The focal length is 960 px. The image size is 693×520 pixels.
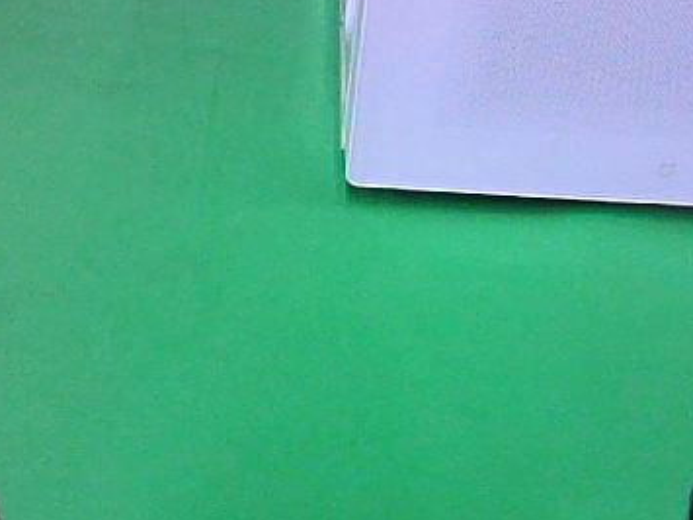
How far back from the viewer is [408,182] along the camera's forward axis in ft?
1.715

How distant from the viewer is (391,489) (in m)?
0.416

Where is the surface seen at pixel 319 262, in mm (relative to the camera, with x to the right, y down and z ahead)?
(-14, 2, 506)

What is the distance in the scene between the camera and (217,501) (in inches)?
16.07

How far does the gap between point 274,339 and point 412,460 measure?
0.306 feet

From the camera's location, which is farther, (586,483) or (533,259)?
(533,259)

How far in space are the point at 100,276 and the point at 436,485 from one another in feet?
0.667

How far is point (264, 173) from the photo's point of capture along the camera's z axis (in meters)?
0.552

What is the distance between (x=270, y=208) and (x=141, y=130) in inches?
4.01

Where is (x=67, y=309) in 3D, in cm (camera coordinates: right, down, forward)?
(-13.8, 2.5, 47.8)

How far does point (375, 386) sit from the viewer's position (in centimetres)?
45.3

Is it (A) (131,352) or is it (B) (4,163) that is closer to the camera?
(A) (131,352)

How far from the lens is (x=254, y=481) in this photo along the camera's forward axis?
16.36 inches

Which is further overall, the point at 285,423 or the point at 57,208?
the point at 57,208

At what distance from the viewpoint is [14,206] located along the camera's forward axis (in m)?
0.526

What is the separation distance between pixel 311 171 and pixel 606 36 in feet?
0.590

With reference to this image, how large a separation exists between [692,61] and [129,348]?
11.86 inches

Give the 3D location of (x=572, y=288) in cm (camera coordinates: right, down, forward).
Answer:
(11.7, 1.5, 49.9)

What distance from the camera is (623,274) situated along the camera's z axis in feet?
1.660

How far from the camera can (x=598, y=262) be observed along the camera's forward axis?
1.679 ft

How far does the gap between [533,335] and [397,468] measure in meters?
0.104
